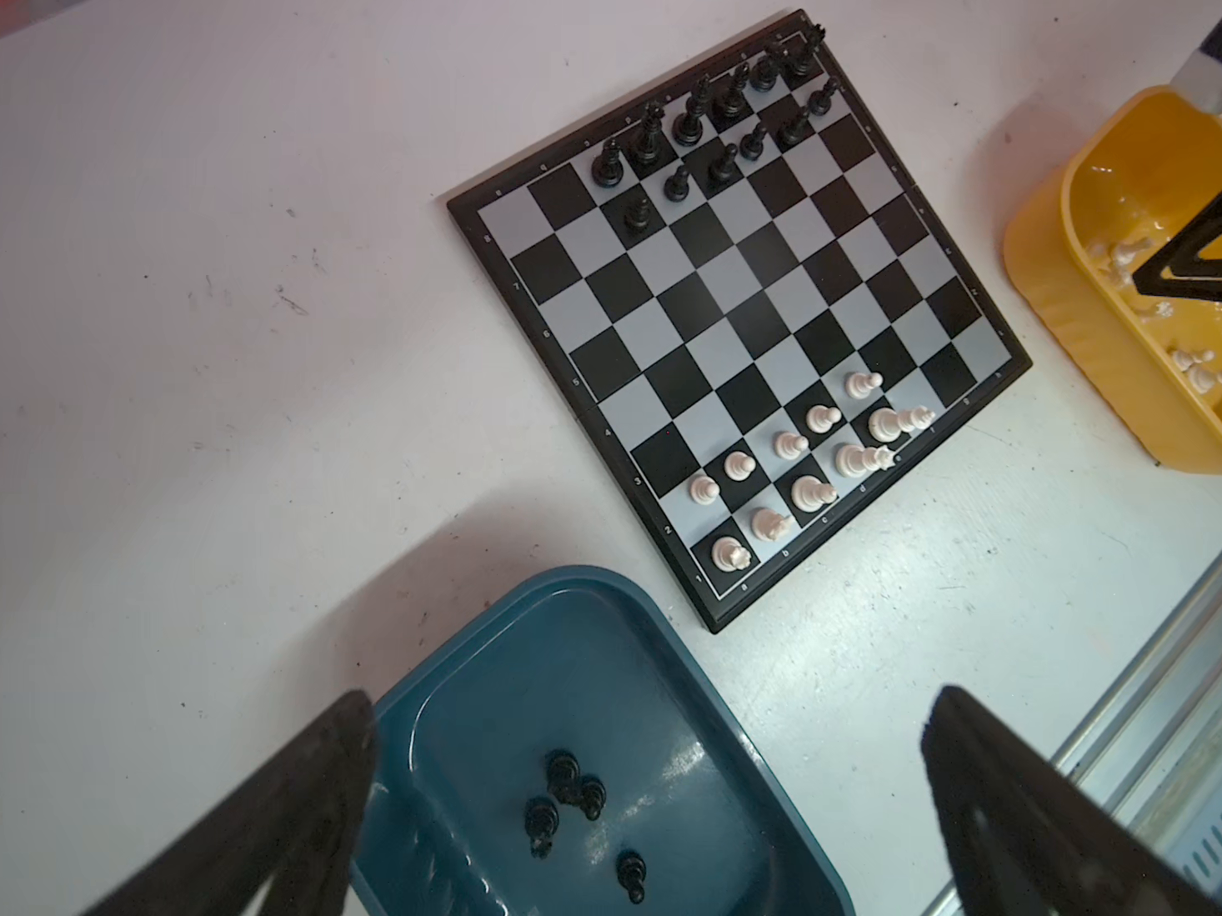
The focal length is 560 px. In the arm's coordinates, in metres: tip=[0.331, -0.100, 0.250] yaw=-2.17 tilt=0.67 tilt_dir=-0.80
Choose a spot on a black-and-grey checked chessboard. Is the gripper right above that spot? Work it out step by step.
Black-and-grey checked chessboard: at (701, 326)
Where the gripper would land: (576, 588)
Gap right in the picture ≈ 0.074 m
Gap up in the picture ≈ 0.145 m
Picture right, in the arm's axes = (cos(yaw), sin(yaw)) = (cos(-2.17), sin(-2.17)) = (-0.564, -0.826)
Picture up, in the arm's axes = (-sin(yaw), cos(yaw)) = (0.826, -0.564)
Move = gap right * picture right + gap up * picture up = 0.074 * (-0.564, -0.826) + 0.145 * (0.826, -0.564) = (0.078, -0.143) m
Target = tip + move = (0.331, -0.100) + (0.078, -0.143) = (0.409, -0.243) m
Distance to move = sqrt(0.078^2 + (-0.143)^2) = 0.163 m
Lined up (within 0.02 m)? 0.163 >= 0.02, so no
